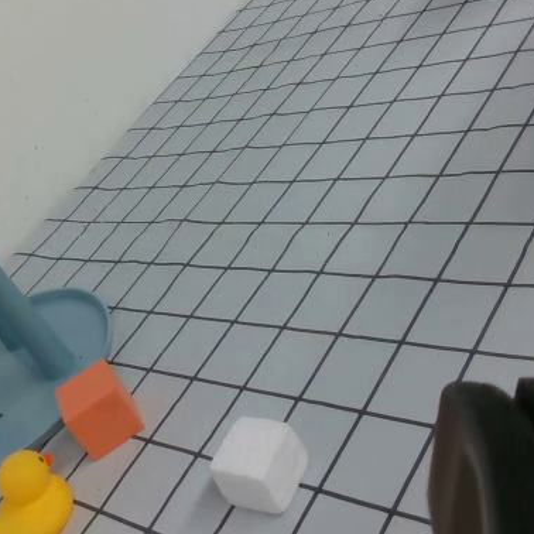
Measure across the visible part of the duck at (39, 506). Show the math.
True size: about 3.8 cm
Edges: (3, 500), (71, 512)
Size in the image = sqrt((71 - 3)^2 + (512 - 500)^2) = 69 px
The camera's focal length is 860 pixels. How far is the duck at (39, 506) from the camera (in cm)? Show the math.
Depth = focal length * true size / size in the image = 860 * 3.8 / 69 = 47.4 cm
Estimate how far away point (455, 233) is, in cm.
51.8
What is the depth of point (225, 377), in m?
0.515
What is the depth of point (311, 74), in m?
0.835
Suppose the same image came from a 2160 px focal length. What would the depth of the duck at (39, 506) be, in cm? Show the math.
Depth = focal length * true size / size in the image = 2160 * 3.8 / 69 = 119.0 cm
